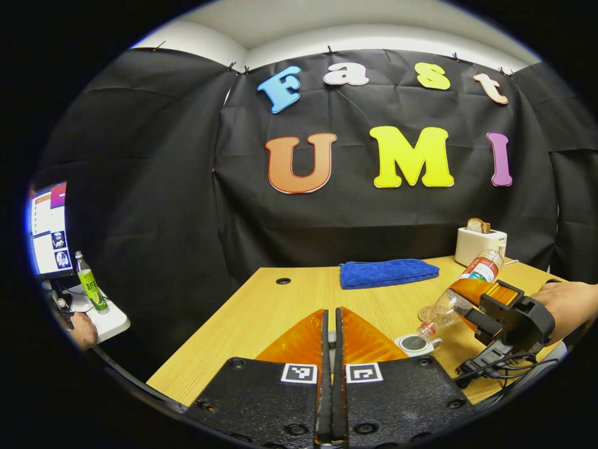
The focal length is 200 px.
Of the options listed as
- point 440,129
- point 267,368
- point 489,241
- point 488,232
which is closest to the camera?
point 267,368

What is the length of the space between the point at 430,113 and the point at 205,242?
1174 mm

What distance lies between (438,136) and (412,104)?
211 mm

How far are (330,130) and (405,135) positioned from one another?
12.55 inches

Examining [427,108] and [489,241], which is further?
[427,108]

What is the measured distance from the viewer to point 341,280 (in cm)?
59.1

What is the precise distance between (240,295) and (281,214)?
39.8cm

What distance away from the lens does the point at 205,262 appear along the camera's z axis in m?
0.781

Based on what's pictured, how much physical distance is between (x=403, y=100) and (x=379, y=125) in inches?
8.53

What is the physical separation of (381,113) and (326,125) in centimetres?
25.3

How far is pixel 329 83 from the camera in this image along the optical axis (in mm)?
741

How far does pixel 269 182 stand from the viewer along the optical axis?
0.821 metres

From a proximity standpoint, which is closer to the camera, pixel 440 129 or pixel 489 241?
pixel 489 241

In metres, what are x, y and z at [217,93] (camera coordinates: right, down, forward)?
(-0.491, -0.803, 0.799)

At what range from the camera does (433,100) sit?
589 mm

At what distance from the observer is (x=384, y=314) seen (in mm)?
395

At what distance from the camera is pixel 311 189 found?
30.50 inches

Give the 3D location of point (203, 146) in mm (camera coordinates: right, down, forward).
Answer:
(-459, -403, 784)

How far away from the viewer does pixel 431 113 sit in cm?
60.2

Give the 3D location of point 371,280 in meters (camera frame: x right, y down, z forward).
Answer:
(0.217, 0.197, 0.555)

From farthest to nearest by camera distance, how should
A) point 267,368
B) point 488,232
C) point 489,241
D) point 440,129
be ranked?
point 440,129 > point 488,232 > point 489,241 > point 267,368

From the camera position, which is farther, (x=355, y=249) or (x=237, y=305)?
(x=355, y=249)

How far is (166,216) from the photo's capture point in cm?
65.1
